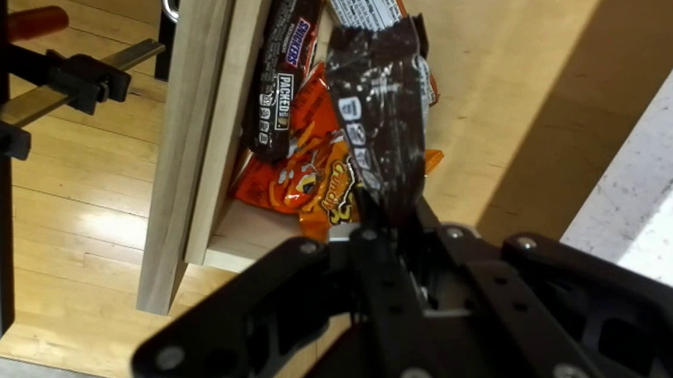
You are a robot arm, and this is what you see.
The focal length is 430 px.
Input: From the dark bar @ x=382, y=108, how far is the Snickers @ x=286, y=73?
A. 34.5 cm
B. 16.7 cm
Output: B. 16.7 cm
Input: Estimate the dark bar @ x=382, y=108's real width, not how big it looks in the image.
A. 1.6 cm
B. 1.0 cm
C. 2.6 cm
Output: C. 2.6 cm
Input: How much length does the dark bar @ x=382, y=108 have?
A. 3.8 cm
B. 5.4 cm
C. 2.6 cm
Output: B. 5.4 cm
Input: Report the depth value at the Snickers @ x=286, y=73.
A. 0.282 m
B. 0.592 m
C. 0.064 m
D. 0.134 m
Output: A. 0.282 m
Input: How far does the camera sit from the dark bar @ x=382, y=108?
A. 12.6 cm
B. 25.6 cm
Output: A. 12.6 cm
